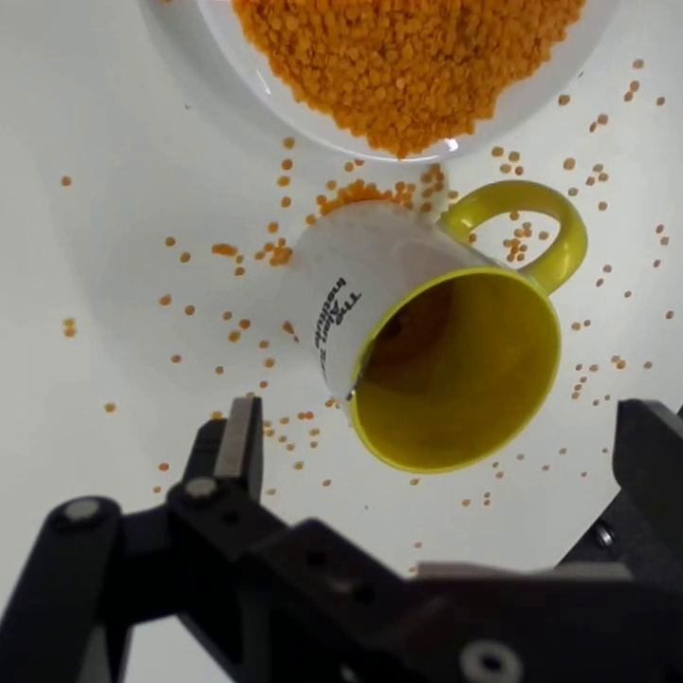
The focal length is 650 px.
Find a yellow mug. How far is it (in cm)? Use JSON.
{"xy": [429, 328], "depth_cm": 29.0}
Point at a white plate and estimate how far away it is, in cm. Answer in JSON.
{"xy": [539, 88], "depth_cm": 27.8}
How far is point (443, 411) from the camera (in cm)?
26.4
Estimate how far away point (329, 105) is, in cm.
25.3
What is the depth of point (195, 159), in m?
0.260
